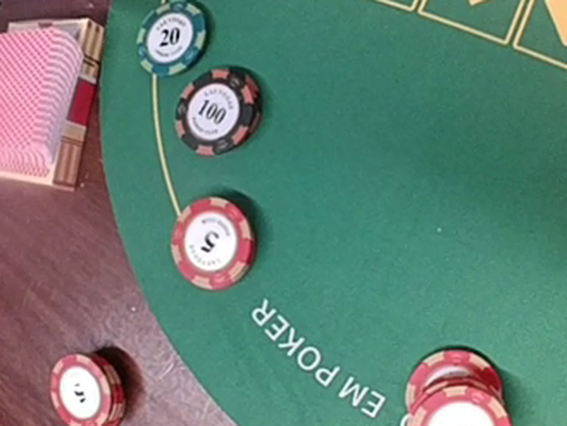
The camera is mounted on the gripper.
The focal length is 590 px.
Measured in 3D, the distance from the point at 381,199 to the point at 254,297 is 7.2 centimeters.
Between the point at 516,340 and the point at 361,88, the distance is 12.7 centimeters.
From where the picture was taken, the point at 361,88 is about 25.3 centimeters away.
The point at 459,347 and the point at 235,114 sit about 14.1 centimeters from each other.
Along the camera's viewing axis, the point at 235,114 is 26.2 centimeters out.
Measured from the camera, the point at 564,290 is 21.6 centimeters away.
